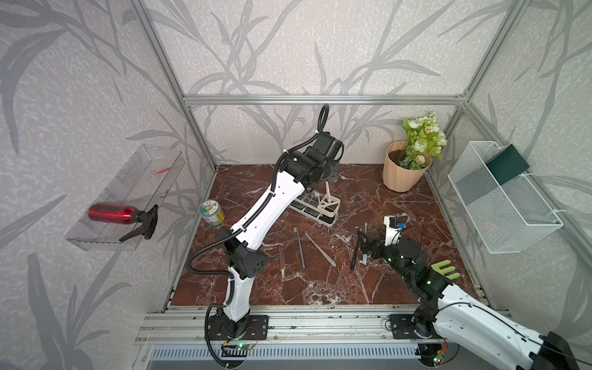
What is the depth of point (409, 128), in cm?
99.0
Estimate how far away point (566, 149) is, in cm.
60.9
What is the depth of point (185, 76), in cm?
89.4
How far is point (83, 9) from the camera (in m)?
0.566
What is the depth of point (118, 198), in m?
0.667
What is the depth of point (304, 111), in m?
1.029
